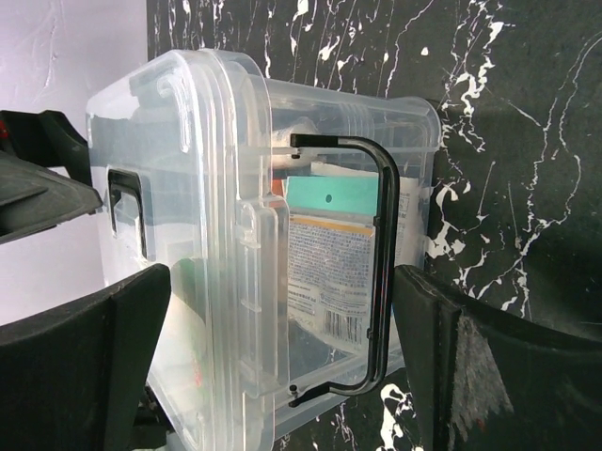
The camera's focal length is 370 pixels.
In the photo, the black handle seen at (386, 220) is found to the right of the gripper.
